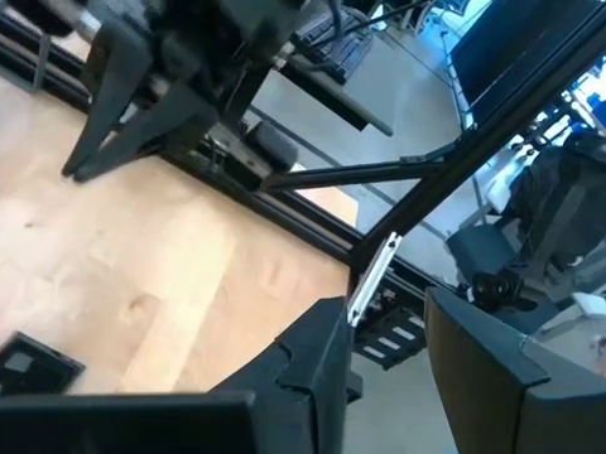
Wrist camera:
Q: is the surface at (549, 35) behind the surface at (10, 133) depth-wise
A: Yes.
Q: Work out whether the surface at (80, 245) or the surface at (352, 44) is the more distant one.
A: The surface at (352, 44) is farther.
Q: Depth to the surface at (592, 22), please.
A: 39.7 cm, roughly.
Q: If you measured straight from the surface at (174, 357) to the surface at (11, 143) with a ruler, what would you get?
A: The distance is about 30.5 cm.
